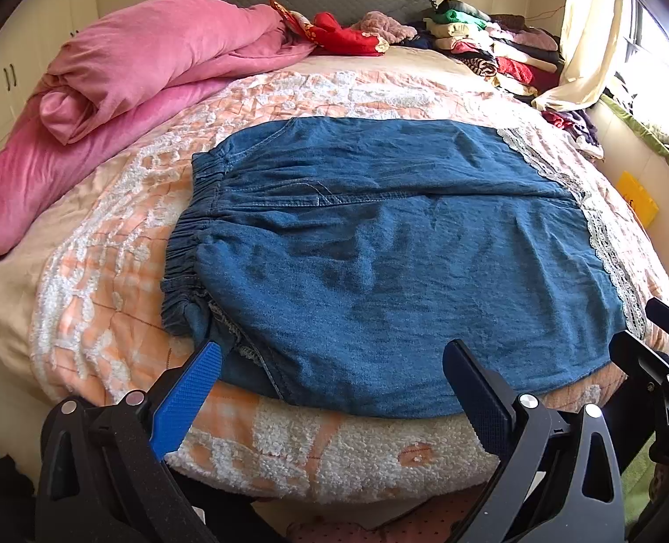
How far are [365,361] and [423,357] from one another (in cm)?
3.8

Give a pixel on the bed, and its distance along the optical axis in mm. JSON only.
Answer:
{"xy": [110, 261], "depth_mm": 192}

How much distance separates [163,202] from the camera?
245 mm

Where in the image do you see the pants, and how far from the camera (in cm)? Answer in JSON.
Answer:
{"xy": [396, 270], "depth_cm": 18.5}

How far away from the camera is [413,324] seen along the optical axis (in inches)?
6.60

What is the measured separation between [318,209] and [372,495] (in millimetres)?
221

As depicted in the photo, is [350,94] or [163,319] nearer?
[163,319]

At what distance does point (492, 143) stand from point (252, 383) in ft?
1.468

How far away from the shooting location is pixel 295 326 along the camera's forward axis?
148 mm

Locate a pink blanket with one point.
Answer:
[123,72]

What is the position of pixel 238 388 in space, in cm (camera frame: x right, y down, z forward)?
(-6.0, 7.4, 15.3)

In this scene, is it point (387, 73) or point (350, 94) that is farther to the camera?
point (387, 73)

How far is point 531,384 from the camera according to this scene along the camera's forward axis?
145mm

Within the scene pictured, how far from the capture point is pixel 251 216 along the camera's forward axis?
0.640 feet

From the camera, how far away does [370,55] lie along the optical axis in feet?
2.688

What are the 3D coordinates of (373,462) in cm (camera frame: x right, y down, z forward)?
(2.5, 12.3, 14.2)

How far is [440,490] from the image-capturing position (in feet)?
0.450

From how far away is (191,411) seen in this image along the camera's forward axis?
0.249 ft

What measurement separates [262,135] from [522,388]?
1.127 feet

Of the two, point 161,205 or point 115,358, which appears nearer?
point 115,358
